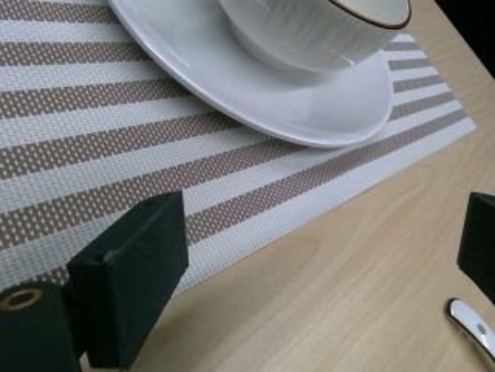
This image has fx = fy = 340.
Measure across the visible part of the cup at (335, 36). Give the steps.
True size ≈ 8.5 cm
Edge pixels: (235, 36), (395, 36)
Size in pixels = 395 − 235 = 160 px
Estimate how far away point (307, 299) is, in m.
0.150
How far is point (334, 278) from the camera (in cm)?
16.4
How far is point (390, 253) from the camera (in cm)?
19.4
